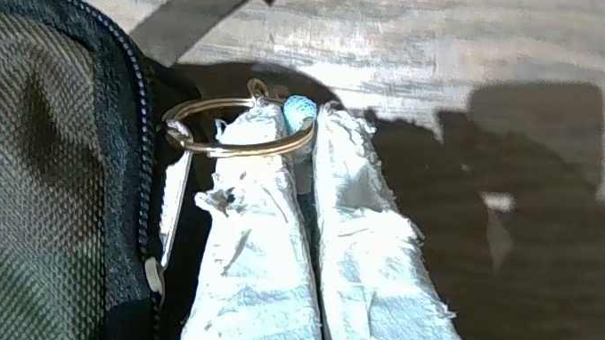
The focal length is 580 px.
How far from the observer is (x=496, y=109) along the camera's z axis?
259 millimetres

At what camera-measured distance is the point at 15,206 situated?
0.111 meters

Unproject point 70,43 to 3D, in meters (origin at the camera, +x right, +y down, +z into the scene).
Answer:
(-0.048, -0.026, 0.114)

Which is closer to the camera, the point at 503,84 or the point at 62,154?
the point at 62,154

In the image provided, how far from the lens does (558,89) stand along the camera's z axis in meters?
0.254

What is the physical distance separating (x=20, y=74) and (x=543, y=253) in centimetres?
22.3

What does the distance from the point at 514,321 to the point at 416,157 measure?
83mm

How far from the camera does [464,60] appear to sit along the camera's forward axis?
10.22 inches

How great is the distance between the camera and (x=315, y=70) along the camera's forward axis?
269 mm

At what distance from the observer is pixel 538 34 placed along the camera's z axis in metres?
0.254

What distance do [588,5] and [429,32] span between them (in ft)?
0.212

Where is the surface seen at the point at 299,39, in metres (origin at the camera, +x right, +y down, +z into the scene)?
(-0.002, -0.061, 0.269)

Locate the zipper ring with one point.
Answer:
(239, 125)

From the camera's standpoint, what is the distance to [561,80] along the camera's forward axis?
253 mm

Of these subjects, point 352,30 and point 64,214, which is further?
point 352,30

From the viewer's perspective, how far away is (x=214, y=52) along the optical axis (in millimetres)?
274

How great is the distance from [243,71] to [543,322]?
0.570 ft
